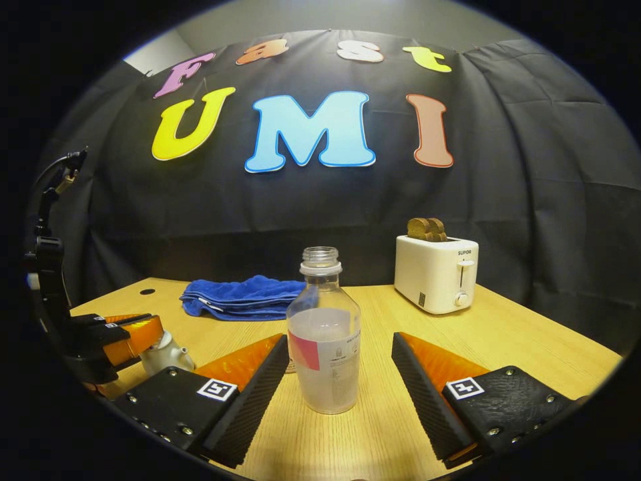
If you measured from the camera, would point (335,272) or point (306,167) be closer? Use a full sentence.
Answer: In this photo, of point (335,272) and point (306,167), the one closer to the camera is point (335,272).
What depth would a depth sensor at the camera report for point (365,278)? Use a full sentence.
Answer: The distance from the camera to point (365,278) is 58.5 cm.
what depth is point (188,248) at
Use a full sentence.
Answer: The camera is separated from point (188,248) by 60.0 cm.
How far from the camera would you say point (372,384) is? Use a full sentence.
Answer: The range from the camera to point (372,384) is 19.8 cm.
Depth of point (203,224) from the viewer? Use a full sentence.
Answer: Along the camera's viewing axis, point (203,224) is 58.7 cm out.
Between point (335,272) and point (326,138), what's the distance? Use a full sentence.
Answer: The straight-line distance between point (335,272) and point (326,138) is 50.9 cm.
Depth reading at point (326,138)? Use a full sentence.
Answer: Seen from the camera, point (326,138) lies at a depth of 52.8 cm.
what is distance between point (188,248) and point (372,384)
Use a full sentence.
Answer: The distance from point (188,248) to point (372,384) is 65.4 cm.
